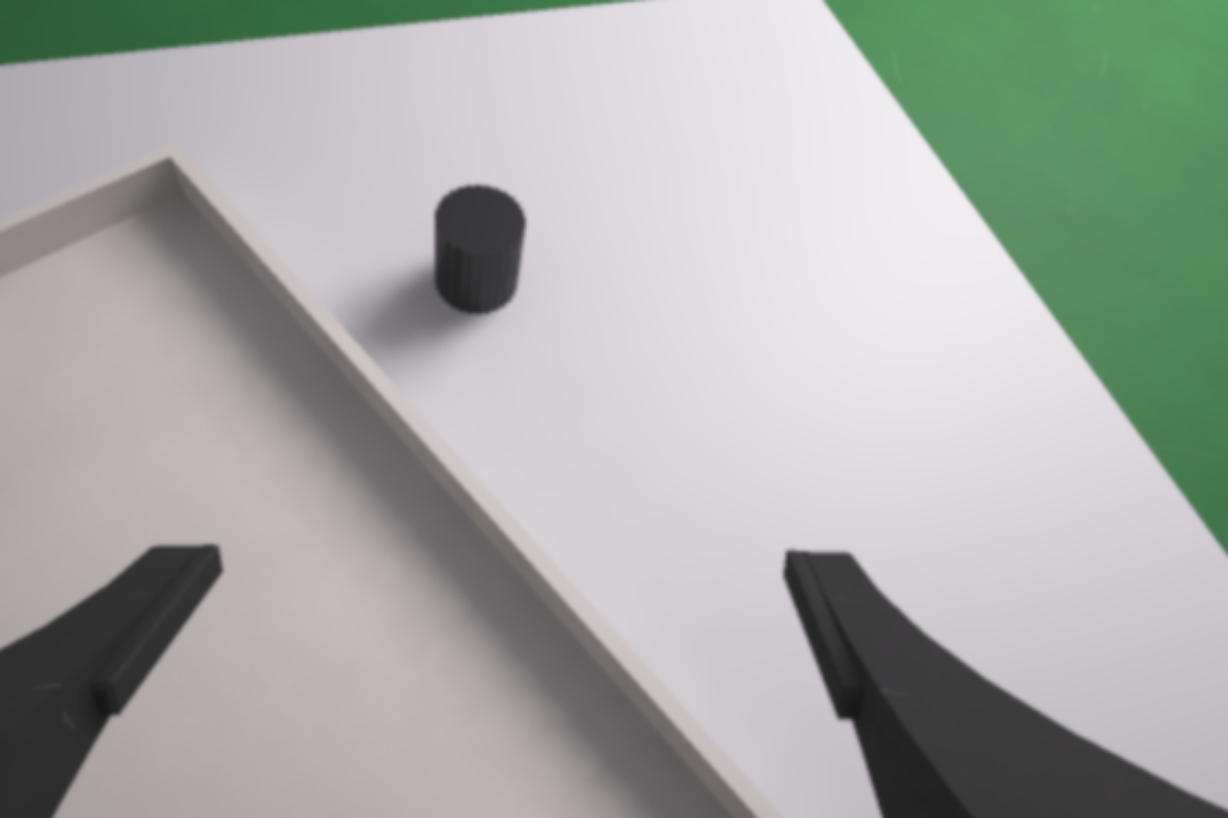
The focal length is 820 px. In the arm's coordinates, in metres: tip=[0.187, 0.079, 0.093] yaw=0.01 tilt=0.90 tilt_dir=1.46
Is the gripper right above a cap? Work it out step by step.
Cap: pixel (479, 248)
Where the gripper would land if lowered vertically: (476, 686)
Gap right in the image ≈ -0.008 m
Gap up in the image ≈ 0.105 m
Image right, in the arm's axes = (cos(yaw), sin(yaw)) = (cos(0.01), sin(0.01)) = (1.000, 0.010)
Image up, in the arm's axes = (-sin(yaw), cos(yaw)) = (-0.010, 1.000)
Move = gap right * image right + gap up * image up = -0.008 * (1.000, 0.010) + 0.105 * (-0.010, 1.000) = (-0.009, 0.105) m
New position = tip + move = (0.187, 0.079) + (-0.009, 0.105) = (0.178, 0.184) m
Distance to move = sqrt((-0.009)^2 + 0.105^2) = 0.105 m
Lined up (within 0.02 m)? 0.105 >= 0.02, so no
